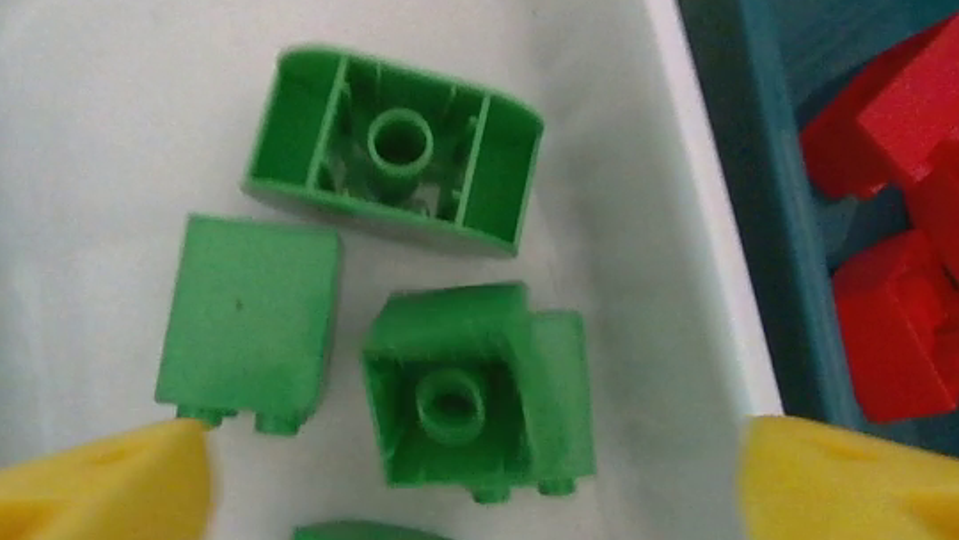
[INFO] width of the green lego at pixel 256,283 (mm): 32
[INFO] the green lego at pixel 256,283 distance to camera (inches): 5.6
